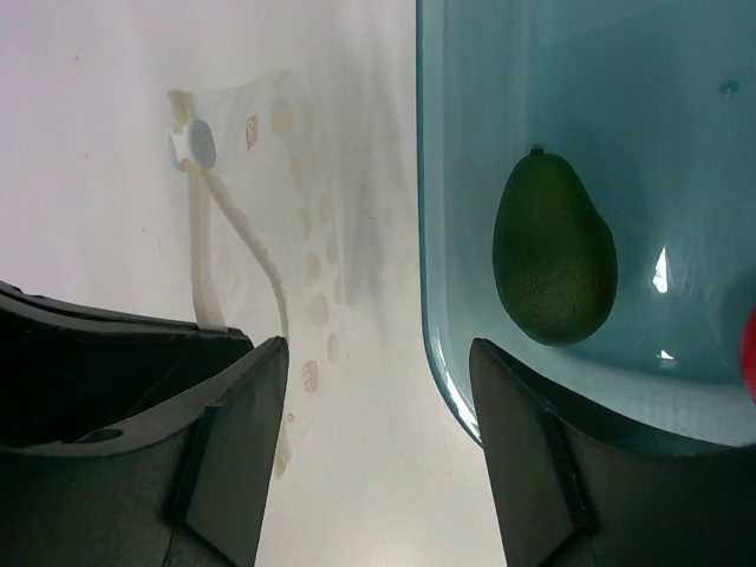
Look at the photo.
To fit around the food @ x=555, y=254, the fingers should spread 0.057 metres.
Physically, the food @ x=555, y=254 is about 0.094 metres in length.
